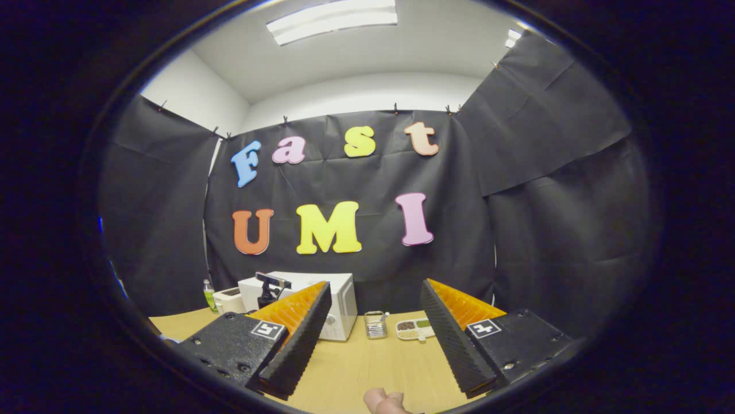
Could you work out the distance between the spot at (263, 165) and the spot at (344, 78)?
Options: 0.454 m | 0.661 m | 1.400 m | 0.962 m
1.400 m
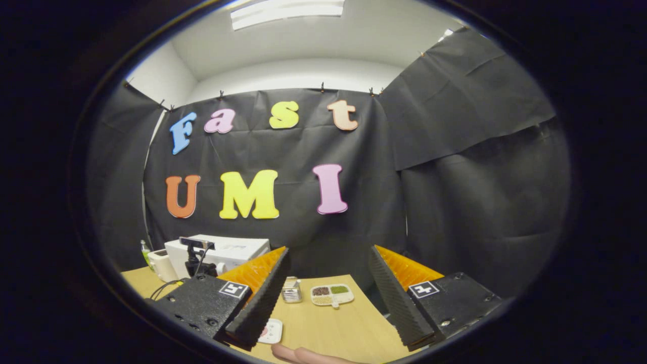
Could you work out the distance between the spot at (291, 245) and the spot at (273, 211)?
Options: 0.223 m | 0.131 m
0.223 m
